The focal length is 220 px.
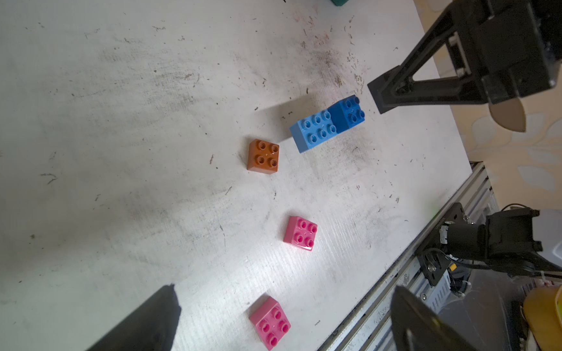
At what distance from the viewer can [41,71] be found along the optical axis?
0.596ft

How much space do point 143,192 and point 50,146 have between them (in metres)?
0.074

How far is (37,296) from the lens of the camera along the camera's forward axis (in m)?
0.163

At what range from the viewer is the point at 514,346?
51.0 centimetres

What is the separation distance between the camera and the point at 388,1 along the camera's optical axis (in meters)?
0.466

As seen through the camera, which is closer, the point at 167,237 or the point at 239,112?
the point at 167,237

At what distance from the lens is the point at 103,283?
181 mm

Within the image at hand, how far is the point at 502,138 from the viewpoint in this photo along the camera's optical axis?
0.547 metres

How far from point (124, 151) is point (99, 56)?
0.086m

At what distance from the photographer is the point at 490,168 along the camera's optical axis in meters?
0.588

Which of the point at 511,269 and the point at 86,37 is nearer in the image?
the point at 86,37

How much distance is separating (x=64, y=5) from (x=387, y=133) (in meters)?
0.444

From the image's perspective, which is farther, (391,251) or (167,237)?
(391,251)

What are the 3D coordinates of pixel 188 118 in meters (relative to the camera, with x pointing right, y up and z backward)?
(-0.099, 0.057, -0.233)

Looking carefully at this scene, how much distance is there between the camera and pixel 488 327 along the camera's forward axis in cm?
46.7

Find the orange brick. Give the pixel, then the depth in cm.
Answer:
[263,157], 24.3 cm

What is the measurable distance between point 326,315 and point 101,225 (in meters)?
0.268

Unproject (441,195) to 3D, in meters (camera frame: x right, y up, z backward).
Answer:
(0.345, -0.041, -0.459)
